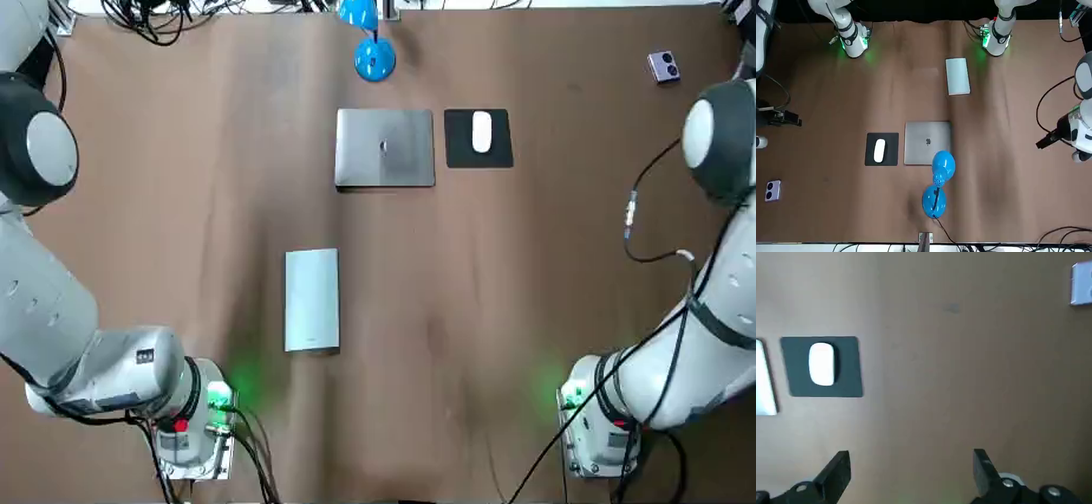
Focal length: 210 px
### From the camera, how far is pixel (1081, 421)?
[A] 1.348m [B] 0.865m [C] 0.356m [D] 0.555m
D

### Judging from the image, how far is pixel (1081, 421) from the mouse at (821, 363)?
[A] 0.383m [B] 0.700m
B

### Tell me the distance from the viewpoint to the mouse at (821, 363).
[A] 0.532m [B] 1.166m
A

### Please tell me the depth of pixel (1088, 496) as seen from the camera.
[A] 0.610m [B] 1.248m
A

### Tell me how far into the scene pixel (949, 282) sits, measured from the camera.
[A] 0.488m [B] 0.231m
A

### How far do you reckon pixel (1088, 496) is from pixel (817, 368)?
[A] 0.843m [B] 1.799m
A

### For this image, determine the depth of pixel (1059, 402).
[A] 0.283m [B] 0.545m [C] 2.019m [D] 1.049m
B

